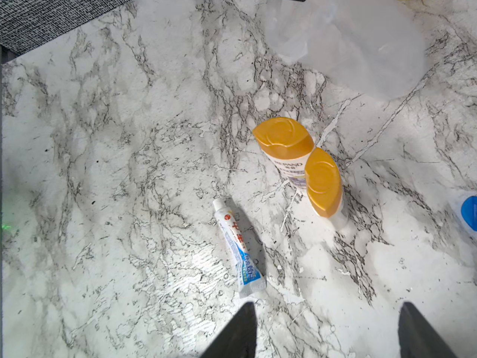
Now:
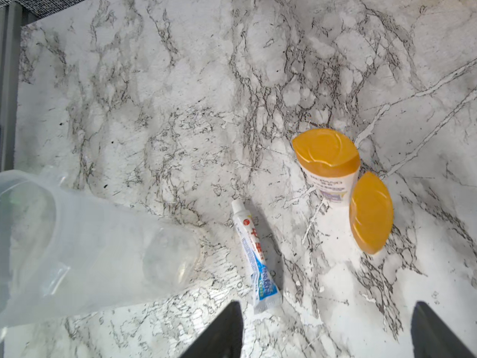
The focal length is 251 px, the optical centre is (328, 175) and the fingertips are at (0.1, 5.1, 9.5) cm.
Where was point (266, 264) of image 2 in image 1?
[248, 253]
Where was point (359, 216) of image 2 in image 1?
[312, 186]
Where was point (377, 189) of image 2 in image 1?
[324, 160]
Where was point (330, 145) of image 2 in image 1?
[284, 129]
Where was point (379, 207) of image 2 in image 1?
[326, 175]
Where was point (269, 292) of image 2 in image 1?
[253, 277]
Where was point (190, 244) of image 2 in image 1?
[178, 246]
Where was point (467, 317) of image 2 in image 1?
[431, 276]
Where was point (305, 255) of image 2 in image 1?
[284, 241]
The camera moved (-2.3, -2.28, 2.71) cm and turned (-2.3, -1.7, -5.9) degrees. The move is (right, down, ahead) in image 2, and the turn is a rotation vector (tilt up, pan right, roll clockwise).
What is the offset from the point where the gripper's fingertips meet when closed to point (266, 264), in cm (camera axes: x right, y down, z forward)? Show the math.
Same point in image 1: (248, 253)
Lens distortion: small
Corrected for the turn = (248, 253) rotated by (2.3, 1.7, 5.9) degrees = (250, 233)
Parallax in y = 233 − 264 = -31 px
Pixels from centre = 233 − 175 = 58 px
Depth = (focal length × move down − pixels from centre × move ahead) / parallax = (251 × (-2.28) − 58 × 2.71) / (-31) = (-572.28 − 157.18) / (-31) = -729.46 / (-31) = 23.5 cm
Right of the camera ≈ -5.9 cm
Down from the camera ≈ 7.7 cm
Offset = (right, down, depth) − fingertips = (-5.9, 7.7, 23.5) − (0.1, 5.1, 9.5) = (-6.0, 2.6, 14.0) cm
Would closing now pinch that exact spot? no
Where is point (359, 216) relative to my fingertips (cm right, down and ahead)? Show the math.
Same point in image 1: (312, 186)
Lens distortion: small
Corrected for the turn = (312, 186) rotated by (2.3, 1.7, 5.9) degrees = (319, 175)
Parallax in y = 175 − 216 = -41 px
Pixels from centre = 175 − 175 = 0 px
Depth = (focal length × move down − pixels from centre × move ahead) / parallax = (251 × (-2.28) − 0 × 2.71) / (-41) = (-572.28 − 0) / (-41) = -572.28 / (-41) = 14.0 cm
Right of the camera ≈ 1.7 cm
Down from the camera ≈ 2.1 cm
Offset = (right, down, depth) − fingertips = (1.7, 2.1, 14.0) − (0.1, 5.1, 9.5) = (1.6, -3.0, 4.5) cm
Would closing now pinch that exact spot? no
